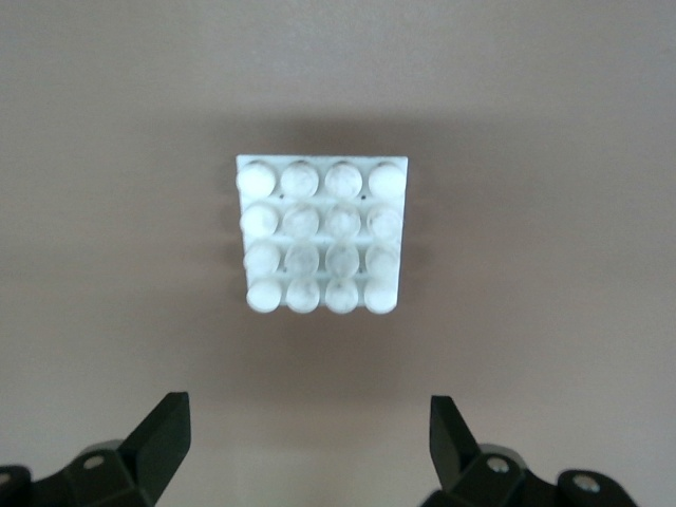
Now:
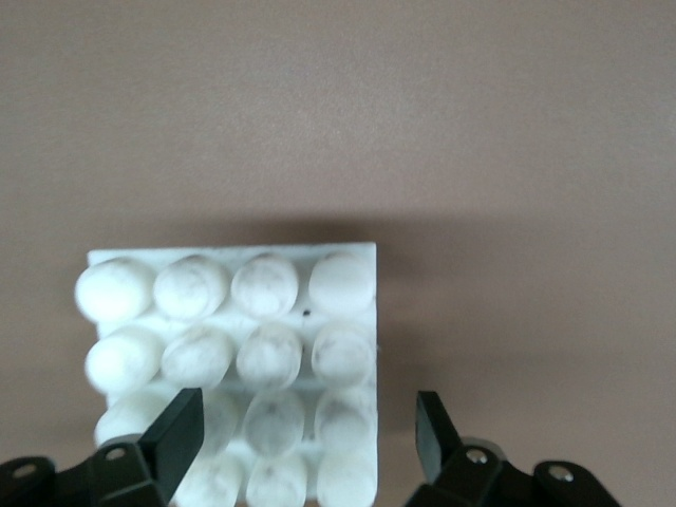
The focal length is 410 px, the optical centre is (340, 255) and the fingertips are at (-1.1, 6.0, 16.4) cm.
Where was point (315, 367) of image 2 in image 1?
[369, 227]
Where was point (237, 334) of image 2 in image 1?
[322, 208]
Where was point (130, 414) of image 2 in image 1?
[263, 251]
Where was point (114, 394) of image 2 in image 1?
[255, 239]
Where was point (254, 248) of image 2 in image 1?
[335, 157]
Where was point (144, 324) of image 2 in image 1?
[268, 200]
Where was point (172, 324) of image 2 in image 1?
[285, 200]
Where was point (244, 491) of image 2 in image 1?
[323, 296]
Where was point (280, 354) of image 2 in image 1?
[350, 219]
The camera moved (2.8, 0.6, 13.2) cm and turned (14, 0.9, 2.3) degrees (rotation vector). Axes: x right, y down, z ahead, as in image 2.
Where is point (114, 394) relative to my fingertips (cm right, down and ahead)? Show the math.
Match in image 1: (255, 239)
Lens distortion: small
Corrected for the turn = (255, 239) rotated by (-14, -0.9, -2.3) degrees = (248, 344)
Shift in x = 248 − 114 = 134 px
Pixels from centre = 248 − 340 = -92 px
Depth = (focal length × move right − pixels from centre × move ahead) ÷ shift = (410 × 2.8 − (-92) × 13.2) ÷ 134 = (1148 − (-1214.4)) ÷ 134 = 2362.4 ÷ 134 = 17.6 cm
Right of the camera ≈ -9.8 cm
Down from the camera ≈ 6.1 cm
From the fingertips = (right, down, depth) − fingertips = (-9.8, 6.1, 17.6) − (-1.1, 6.0, 16.4) = (-8.7, 0.1, 1.2) cm
Between the fingers? no
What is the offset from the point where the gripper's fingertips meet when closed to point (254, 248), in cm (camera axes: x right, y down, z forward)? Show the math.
Match in image 1: (335, 157)
Lens distortion: small
Corrected for the turn = (335, 157) rotated by (-14, -0.9, -2.3) degrees = (327, 259)
Shift in x = 327 − 254 = 73 px
Pixels from centre = 327 − 340 = -13 px
Depth = (focal length × move right − pixels from centre × move ahead) ÷ shift = (410 × 2.8 − (-13) × 13.2) ÷ 73 = (1148 − (-171.6)) ÷ 73 = 1319.6 ÷ 73 = 18.1 cm
Right of the camera = (x − centre x) × depth ÷ focal length = (254 − 340) × 18.1 ÷ 410 = -3.8 cm
Down from the camera = (y − centre y) × depth ÷ focal length = (248 − 255) × 18.1 ÷ 410 = -0.3 cm
From the fingertips = (right, down, depth) − fingertips = (-3.8, -0.3, 18.1) − (-1.1, 6.0, 16.4) = (-2.7, -6.3, 1.7) cm
Between the fingers? no
